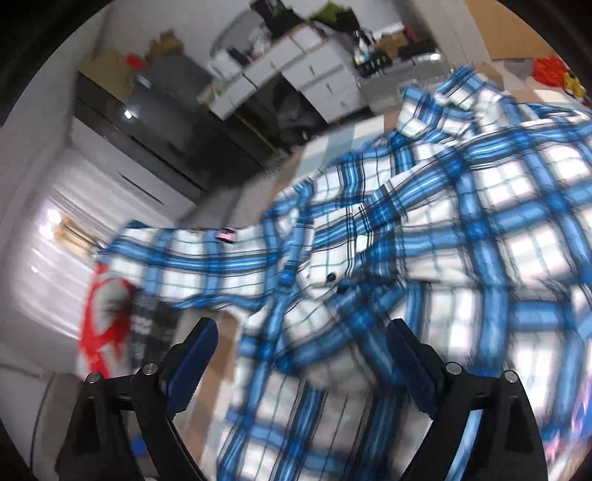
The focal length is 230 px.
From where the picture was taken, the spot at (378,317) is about 7 in away.
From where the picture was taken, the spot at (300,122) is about 55 in away.
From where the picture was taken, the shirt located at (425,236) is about 7 in away.
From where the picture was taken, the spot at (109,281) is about 10 in away.
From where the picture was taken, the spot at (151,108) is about 51 in away.
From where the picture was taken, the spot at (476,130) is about 7 in away.
